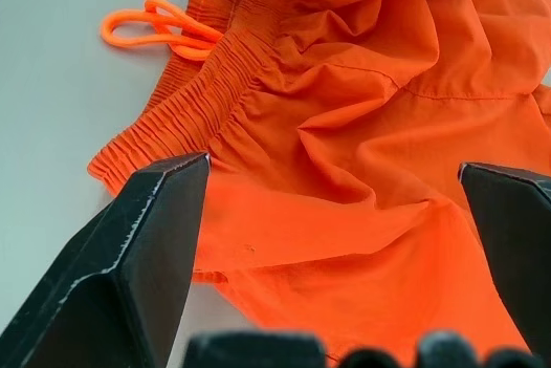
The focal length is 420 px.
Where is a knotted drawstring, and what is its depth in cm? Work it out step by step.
Location: (192, 48)
Opposite edges: (107, 16), (220, 38)
Span in pixels = √((220 - 107)² + (38 - 16)²) = 115 px
Real span ≈ 5.5 cm
Distance from the camera = focal length · real span / span in pixels = 420 · 5.5 / 115 = 20.1 cm
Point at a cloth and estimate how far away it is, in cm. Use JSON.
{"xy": [382, 56], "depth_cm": 19.8}
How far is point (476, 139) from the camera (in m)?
0.218
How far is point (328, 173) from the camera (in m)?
0.171
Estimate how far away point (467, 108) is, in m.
0.221
